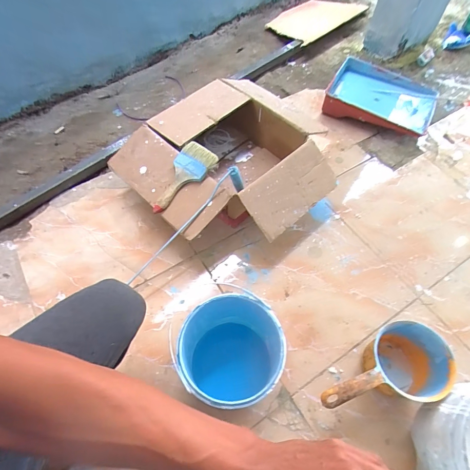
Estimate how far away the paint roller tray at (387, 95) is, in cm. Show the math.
Opposite edges: (329, 84), (432, 118)
True size ~ 39.2 cm
Size in pixels = sqrt((432 - 329)**2 + (118 - 84)**2) = 108 px
Focal length ~ 300 px
Distance = focal length * true size / size in pixels = 300 * 39.2 / 108 = 108.9 cm
